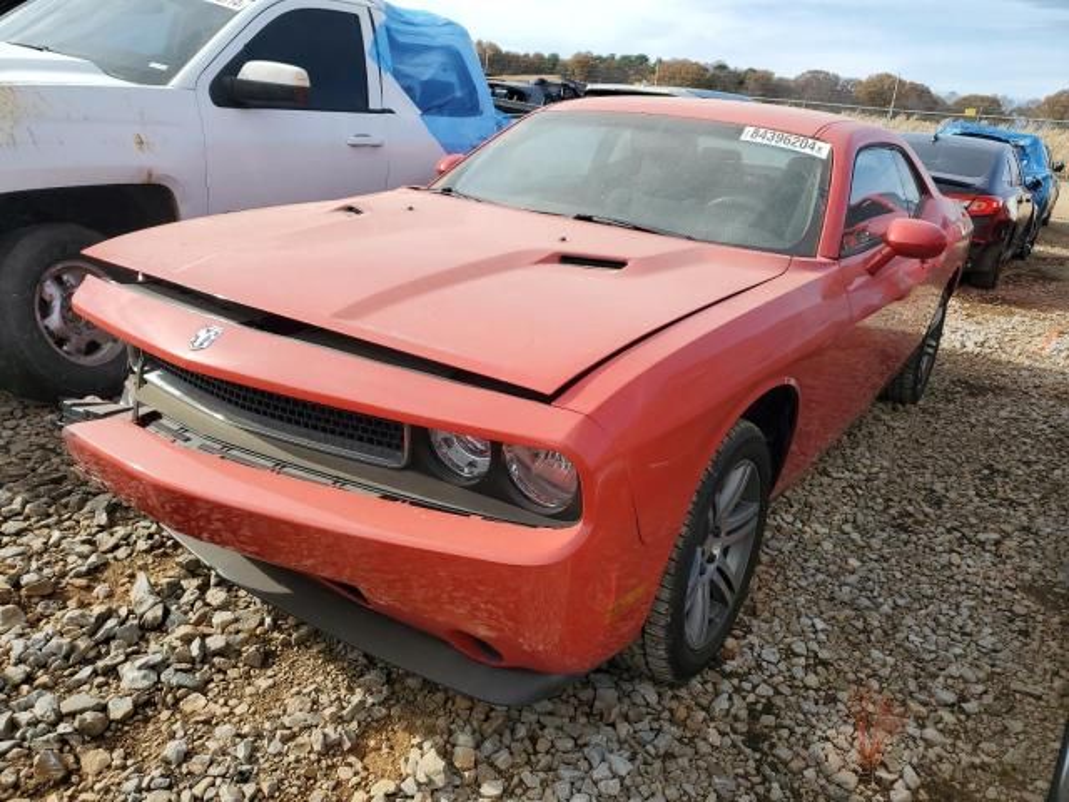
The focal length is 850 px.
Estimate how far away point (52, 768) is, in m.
1.969
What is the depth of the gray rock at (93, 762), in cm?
201.2
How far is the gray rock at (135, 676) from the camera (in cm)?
224.8
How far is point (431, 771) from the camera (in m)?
2.074
